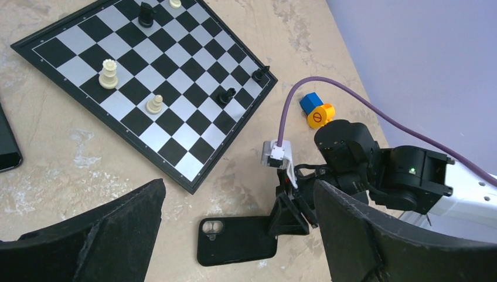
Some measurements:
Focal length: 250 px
> how far r the fingers from the chessboard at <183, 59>
Measure in m. Leave out the unit.
0.371
> Along the viewing direction, how far away is the phone at <11, 157>? Measure in m. Leave out the unit.
0.312
> side-to-side offset of the phone at <11, 157> from fingertips
Measure in m.
left by 0.294
